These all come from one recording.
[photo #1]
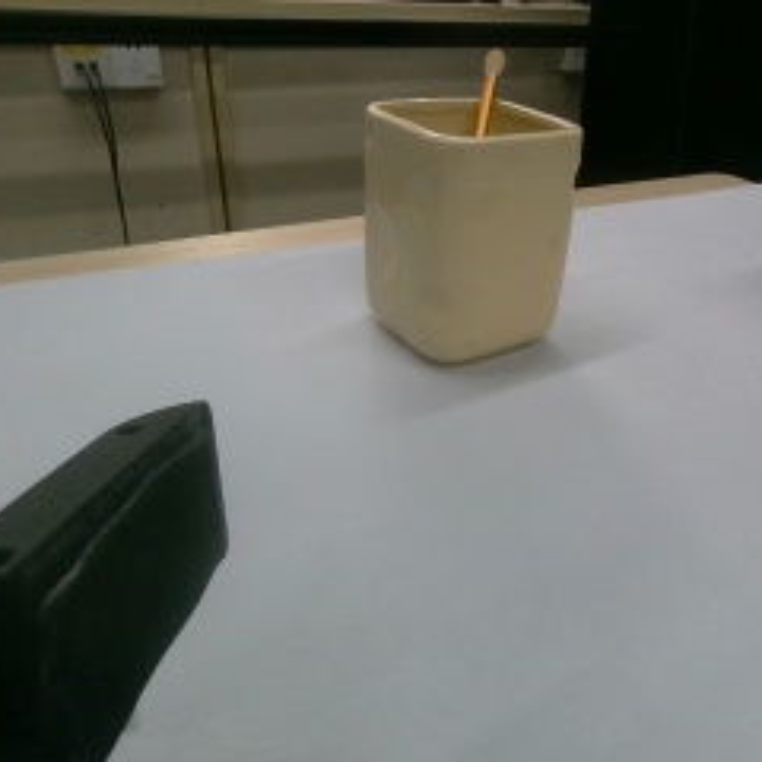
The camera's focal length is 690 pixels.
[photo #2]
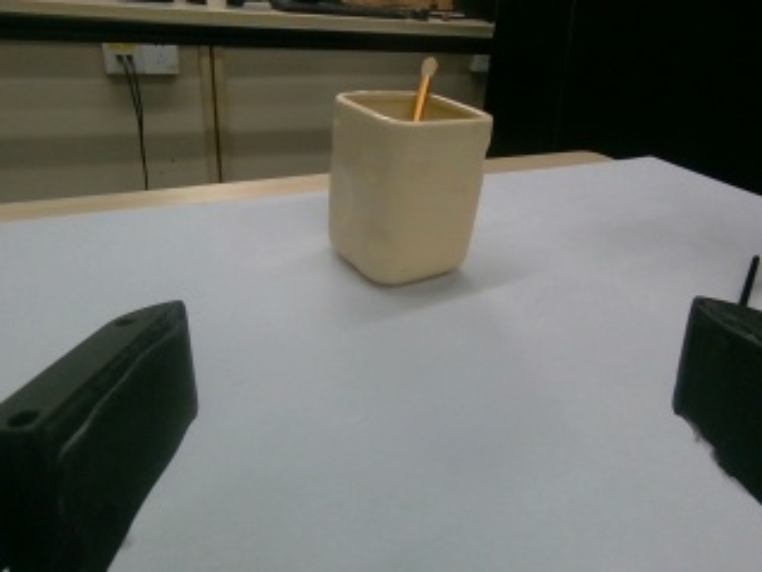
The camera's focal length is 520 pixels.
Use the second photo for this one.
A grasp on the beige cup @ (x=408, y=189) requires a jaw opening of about 9.6 centimeters.
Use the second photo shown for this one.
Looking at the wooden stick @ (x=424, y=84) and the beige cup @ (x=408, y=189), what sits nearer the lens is the beige cup.
